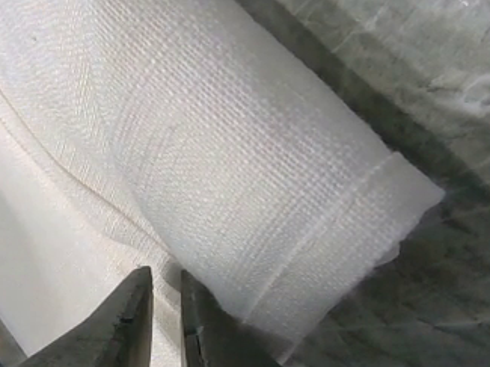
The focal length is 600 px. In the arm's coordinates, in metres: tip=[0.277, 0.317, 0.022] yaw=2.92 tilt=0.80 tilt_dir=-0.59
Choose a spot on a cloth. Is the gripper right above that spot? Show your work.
Cloth: at (56, 85)
Spot straight below the gripper: (166, 283)
Offset right in the picture ≈ -0.025 m
Offset up in the picture ≈ 0.048 m
Picture right, in the arm's axes = (cos(yaw), sin(yaw)) = (cos(2.92), sin(2.92)) = (-0.976, 0.220)
Picture up, in the arm's axes = (-sin(yaw), cos(yaw)) = (-0.220, -0.976)
Move = offset right · picture right + offset up · picture up = -0.025 · (-0.976, 0.220) + 0.048 · (-0.220, -0.976) = (0.014, -0.052) m
New position = tip + move = (0.277, 0.317) + (0.014, -0.052) = (0.291, 0.265) m
Distance to move = √(0.014² + (-0.052)²) = 0.054 m
Lined up (within 0.02 m)? 0.054 ≥ 0.02, so no
